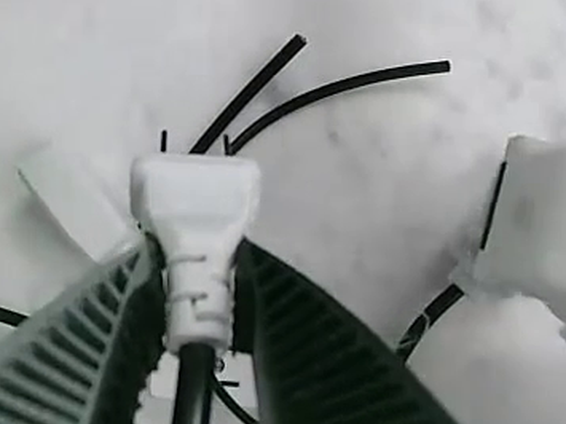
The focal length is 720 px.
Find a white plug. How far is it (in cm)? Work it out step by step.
Pixel: (195, 201)
Opposite edges: (195, 157), (195, 341)
Apparent size = 341 − 157 = 184 px
True size ≈ 3.3 cm
Depth = focal length × true size / apparent size = 720 × 3.3 / 184 = 12.9 cm
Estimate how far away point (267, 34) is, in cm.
30.2
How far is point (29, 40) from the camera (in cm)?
31.2
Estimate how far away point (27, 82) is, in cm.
30.8
